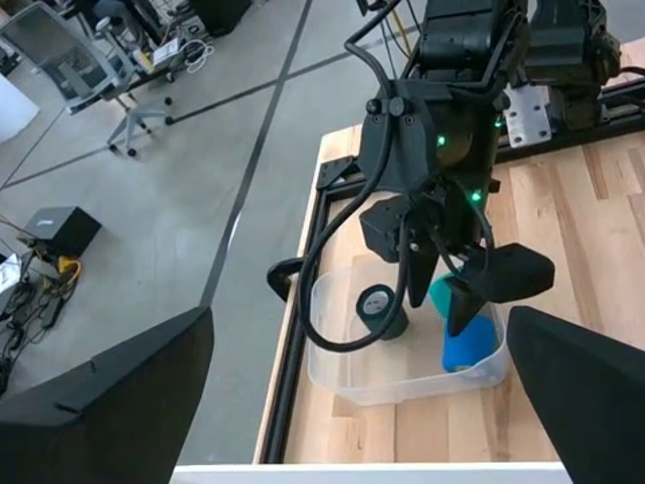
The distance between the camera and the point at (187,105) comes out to 3.47 m.
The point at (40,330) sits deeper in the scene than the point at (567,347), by 2.43 m.
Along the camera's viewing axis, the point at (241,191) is 2.42 m out.
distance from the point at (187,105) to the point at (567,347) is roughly 3.73 m
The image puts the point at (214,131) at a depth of 2.99 m.
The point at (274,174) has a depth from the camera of 2.37 m.
